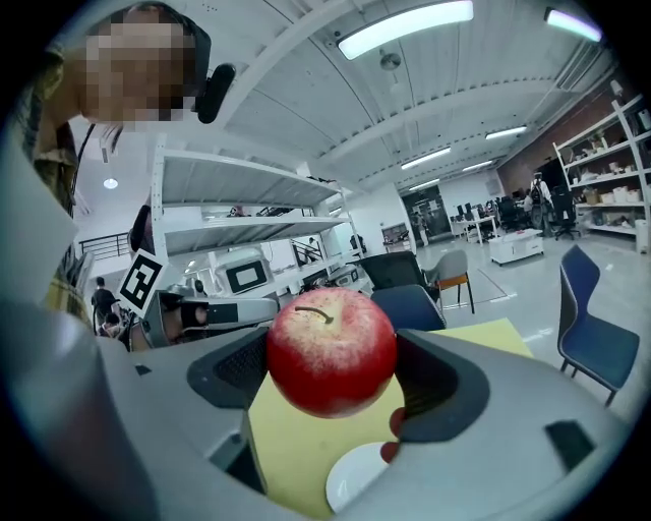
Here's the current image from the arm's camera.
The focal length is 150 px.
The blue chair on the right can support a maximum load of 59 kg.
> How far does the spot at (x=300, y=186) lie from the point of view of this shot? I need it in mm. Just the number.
1521
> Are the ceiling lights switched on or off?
Switched on
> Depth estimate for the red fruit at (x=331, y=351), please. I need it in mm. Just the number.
61
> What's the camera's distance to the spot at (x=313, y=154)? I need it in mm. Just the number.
2558
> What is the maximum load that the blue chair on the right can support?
59 kg
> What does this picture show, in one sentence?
A gripper holds a red apple above a yellow surface with a white plate, in a large room with chairs, shelves and a person nearby.
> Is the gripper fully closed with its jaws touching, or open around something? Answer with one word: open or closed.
Open
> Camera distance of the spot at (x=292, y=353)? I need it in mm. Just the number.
63
